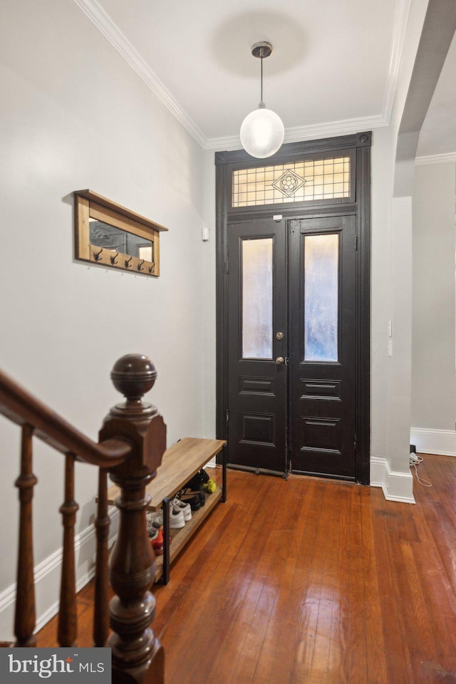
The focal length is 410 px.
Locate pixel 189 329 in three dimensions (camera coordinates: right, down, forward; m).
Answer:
(-0.32, -0.10, 3.37)

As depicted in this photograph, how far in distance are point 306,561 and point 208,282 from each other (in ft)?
7.73

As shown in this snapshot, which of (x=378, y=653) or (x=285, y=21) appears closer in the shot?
(x=378, y=653)

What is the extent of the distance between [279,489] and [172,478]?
1.21 metres

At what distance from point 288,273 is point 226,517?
6.40ft

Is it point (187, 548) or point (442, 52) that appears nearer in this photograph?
point (442, 52)

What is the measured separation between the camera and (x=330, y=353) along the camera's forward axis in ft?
10.9

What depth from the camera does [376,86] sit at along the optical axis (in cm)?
277

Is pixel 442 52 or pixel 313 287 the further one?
pixel 313 287

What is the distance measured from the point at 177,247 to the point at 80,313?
133 centimetres

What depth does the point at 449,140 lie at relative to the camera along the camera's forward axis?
3541 millimetres

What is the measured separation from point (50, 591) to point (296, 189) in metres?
3.18

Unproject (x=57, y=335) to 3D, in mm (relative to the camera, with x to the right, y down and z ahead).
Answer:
(-778, -28, 1848)

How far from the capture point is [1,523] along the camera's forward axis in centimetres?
155

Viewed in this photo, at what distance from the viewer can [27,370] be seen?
168 cm

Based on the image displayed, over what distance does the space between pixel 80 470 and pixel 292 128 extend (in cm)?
303

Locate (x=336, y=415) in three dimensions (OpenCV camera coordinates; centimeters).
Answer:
(89, 60, 331)

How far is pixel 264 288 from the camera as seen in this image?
349cm

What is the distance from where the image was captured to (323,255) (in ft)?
11.0

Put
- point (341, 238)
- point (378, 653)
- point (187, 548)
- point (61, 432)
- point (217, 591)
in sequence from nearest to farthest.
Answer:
point (61, 432) < point (378, 653) < point (217, 591) < point (187, 548) < point (341, 238)

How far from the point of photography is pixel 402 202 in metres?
2.95

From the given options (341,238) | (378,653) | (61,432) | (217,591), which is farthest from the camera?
(341,238)

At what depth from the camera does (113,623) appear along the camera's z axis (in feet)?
2.67
